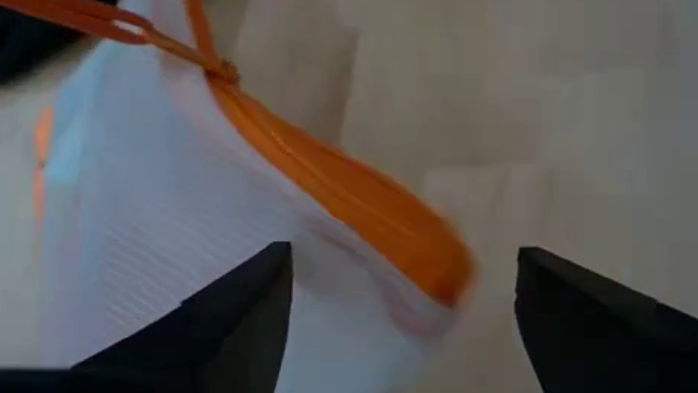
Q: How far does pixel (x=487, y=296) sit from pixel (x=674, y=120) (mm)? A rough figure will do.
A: 85 mm.
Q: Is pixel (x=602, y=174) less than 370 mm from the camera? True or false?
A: True.
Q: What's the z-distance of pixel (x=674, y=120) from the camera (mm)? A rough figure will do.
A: 158 mm.
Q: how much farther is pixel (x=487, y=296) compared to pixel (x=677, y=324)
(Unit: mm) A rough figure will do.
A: 102 mm.
